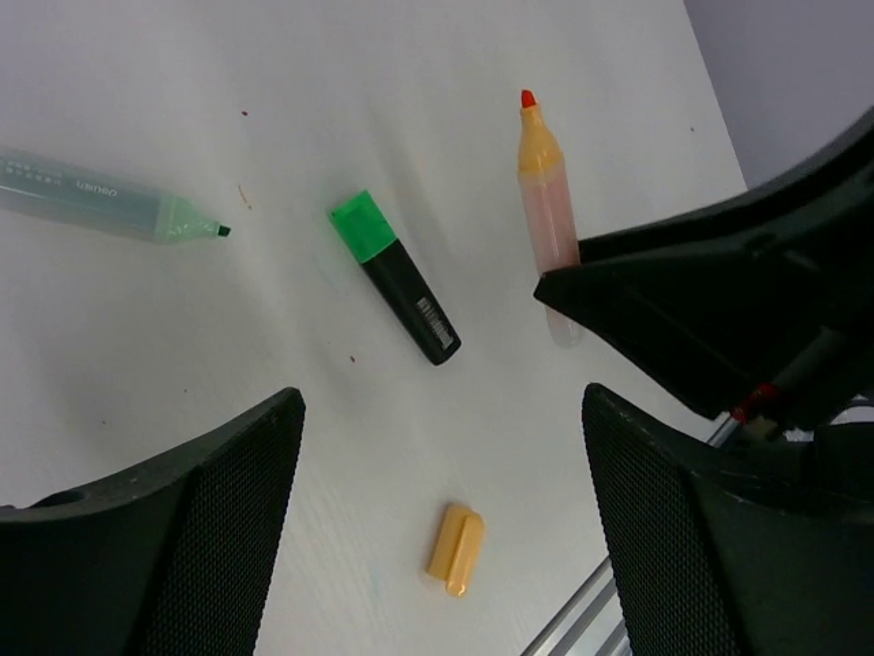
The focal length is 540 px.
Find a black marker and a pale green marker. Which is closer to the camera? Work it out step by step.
Black marker: at (359, 222), depth ≈ 28.7 cm
Pale green marker: at (41, 187), depth ≈ 20.8 cm
Depths: 20.8 < 28.7
Closer to the camera: pale green marker
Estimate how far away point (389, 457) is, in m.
0.291
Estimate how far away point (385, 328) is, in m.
0.302
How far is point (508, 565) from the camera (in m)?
0.329
